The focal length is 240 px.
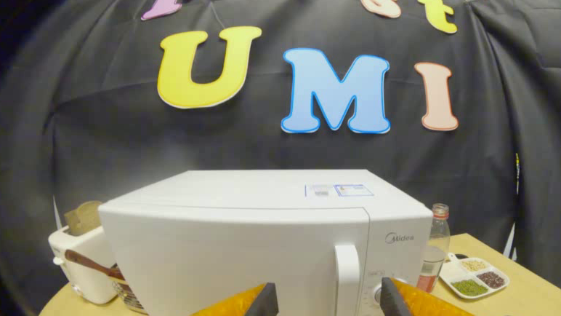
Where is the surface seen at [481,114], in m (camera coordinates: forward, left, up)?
(0.672, -0.797, 0.235)

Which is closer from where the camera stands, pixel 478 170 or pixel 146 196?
pixel 146 196

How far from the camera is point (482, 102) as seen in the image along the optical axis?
66.9 cm

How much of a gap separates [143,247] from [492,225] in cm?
113.9

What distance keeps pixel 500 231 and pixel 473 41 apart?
40.98 inches

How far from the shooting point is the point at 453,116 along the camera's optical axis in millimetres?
688

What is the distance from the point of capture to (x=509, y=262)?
32.3 centimetres

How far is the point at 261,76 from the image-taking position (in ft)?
2.292

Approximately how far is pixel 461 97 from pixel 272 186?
857 millimetres

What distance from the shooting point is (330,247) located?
0.212 metres

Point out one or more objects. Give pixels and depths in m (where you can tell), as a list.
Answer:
- white appliance (93, 286)
- white microwave (240, 256): 0.223 m
- clear bottle (437, 242)

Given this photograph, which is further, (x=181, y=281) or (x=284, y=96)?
(x=284, y=96)

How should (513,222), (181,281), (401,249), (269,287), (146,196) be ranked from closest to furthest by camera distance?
(269,287) < (401,249) < (181,281) < (146,196) < (513,222)

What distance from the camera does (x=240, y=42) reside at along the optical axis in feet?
2.196

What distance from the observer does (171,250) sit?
0.754 ft

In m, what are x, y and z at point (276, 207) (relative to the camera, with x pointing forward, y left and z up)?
(0.243, 0.005, -0.060)

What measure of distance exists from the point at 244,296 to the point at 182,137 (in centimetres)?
66.8

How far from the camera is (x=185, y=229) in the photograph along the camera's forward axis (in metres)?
0.225
